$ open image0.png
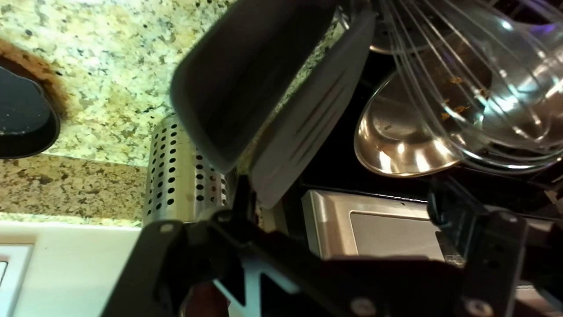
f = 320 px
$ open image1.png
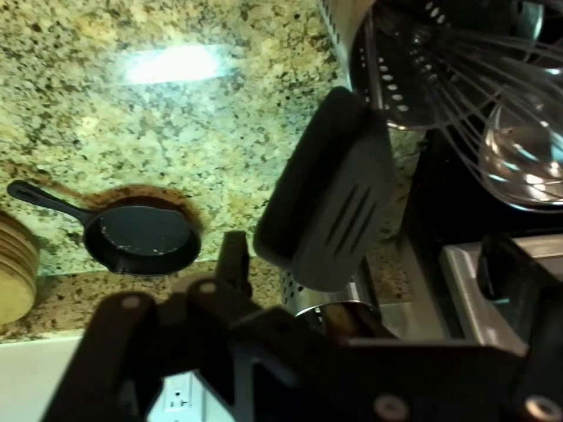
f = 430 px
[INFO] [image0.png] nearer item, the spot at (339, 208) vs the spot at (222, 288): the spot at (222, 288)
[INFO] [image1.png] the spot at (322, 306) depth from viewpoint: 48.0 centimetres
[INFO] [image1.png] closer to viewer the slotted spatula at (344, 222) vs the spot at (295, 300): the slotted spatula at (344, 222)
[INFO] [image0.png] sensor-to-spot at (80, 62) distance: 37.2 centimetres
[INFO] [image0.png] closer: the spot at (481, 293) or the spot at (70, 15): the spot at (481, 293)
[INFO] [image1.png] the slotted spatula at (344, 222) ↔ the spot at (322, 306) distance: 22.9 centimetres
